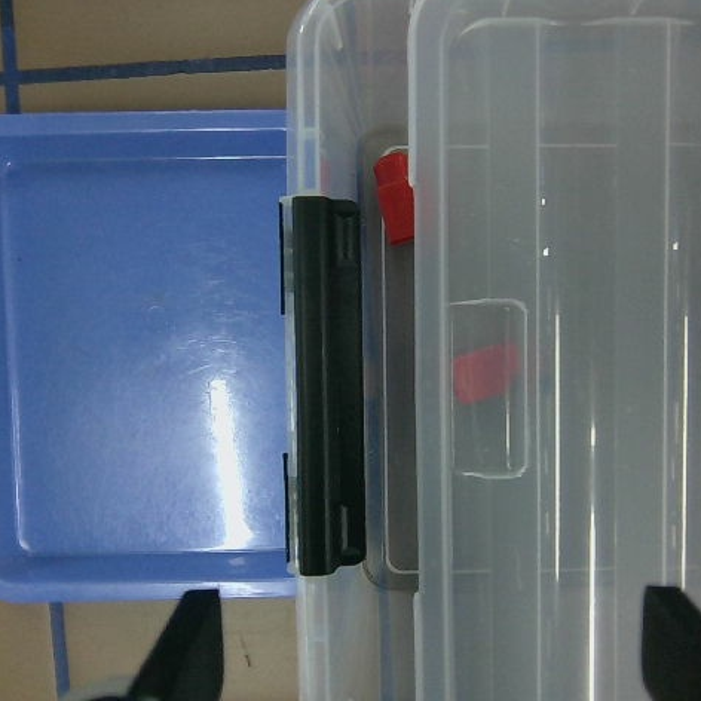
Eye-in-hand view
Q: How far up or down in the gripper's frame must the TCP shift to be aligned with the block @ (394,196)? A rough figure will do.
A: Up by 13 centimetres.
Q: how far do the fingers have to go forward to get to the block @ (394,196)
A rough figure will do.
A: 31 centimetres.
